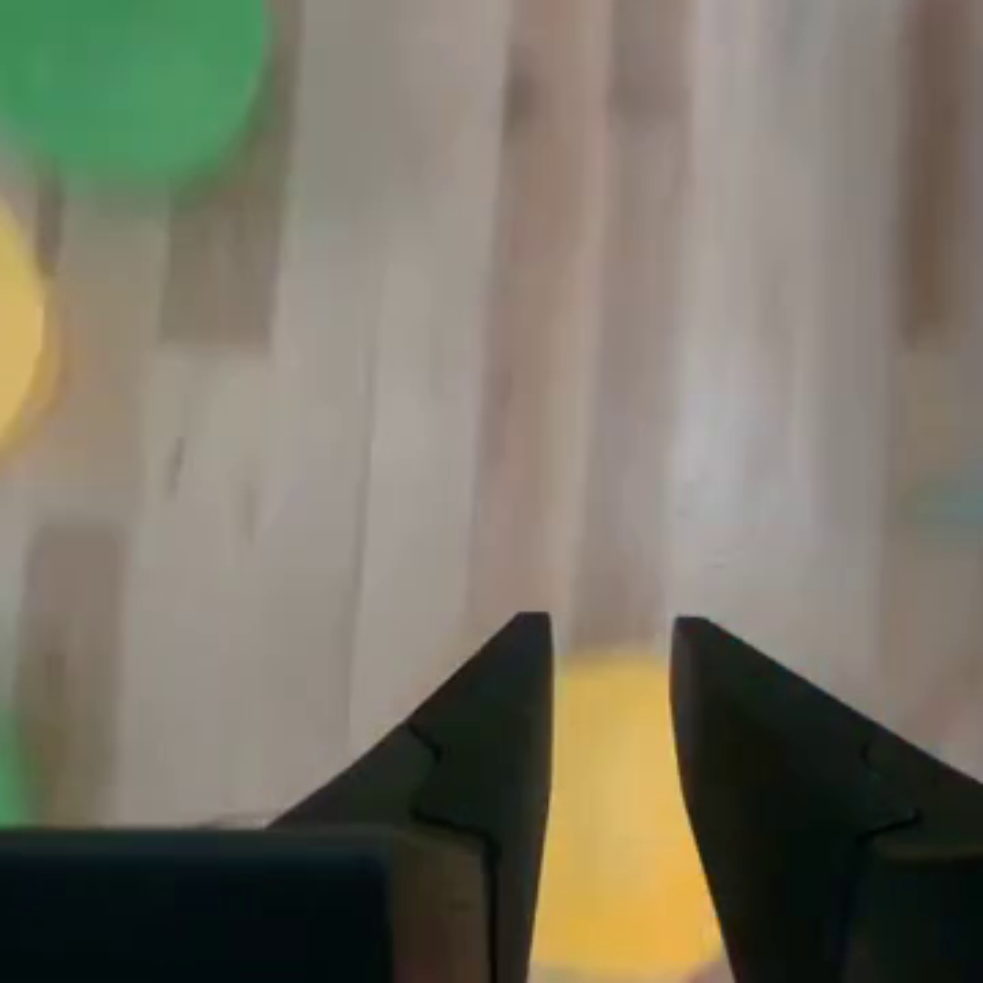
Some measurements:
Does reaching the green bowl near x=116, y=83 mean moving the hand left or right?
That's left.
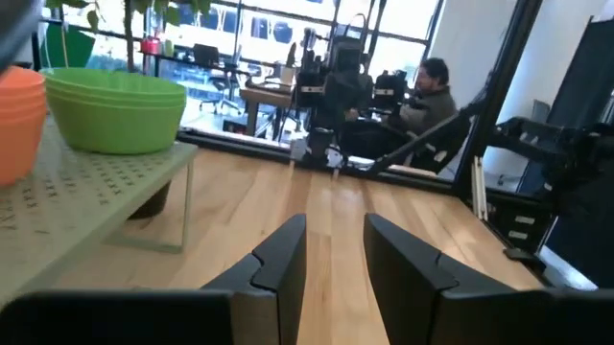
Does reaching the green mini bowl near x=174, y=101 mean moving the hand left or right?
That's left.
